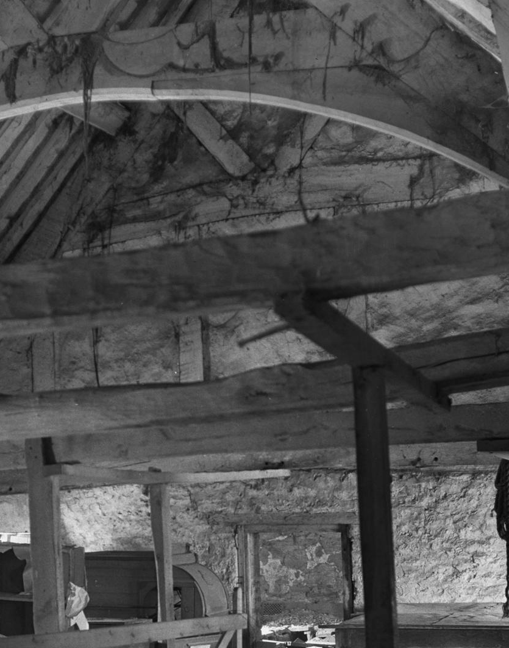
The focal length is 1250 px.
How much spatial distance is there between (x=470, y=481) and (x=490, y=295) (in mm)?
1965

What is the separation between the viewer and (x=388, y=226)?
10.8 ft

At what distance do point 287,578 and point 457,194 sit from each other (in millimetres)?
4611

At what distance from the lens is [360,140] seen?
12.8 m

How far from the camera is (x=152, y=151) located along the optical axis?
13739 mm

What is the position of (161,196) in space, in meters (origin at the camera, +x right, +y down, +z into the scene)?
(-1.02, -1.40, 13.60)

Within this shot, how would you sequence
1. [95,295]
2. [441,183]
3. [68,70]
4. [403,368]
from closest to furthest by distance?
[95,295] → [403,368] → [68,70] → [441,183]

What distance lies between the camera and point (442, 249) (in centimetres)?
323

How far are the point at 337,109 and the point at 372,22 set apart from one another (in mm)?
487

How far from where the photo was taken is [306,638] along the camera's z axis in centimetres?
1233

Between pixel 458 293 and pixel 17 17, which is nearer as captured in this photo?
pixel 17 17

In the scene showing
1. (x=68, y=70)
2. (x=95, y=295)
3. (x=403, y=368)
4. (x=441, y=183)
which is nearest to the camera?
(x=95, y=295)

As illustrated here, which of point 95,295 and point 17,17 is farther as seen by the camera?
point 17,17

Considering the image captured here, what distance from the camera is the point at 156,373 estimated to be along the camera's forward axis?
13830 millimetres

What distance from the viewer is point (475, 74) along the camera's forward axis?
617cm

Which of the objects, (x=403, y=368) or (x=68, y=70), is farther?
(x=68, y=70)

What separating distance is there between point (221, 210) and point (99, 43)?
6221 millimetres

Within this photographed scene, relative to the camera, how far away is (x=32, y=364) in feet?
46.6

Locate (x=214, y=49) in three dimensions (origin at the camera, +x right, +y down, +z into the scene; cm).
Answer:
(-22, -152, 685)

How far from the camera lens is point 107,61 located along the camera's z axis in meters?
7.09

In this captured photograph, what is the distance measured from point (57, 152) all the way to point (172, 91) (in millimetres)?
5977

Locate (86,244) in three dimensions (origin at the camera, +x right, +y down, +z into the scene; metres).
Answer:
(-1.86, -0.88, 13.74)

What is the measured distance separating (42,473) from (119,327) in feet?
20.6
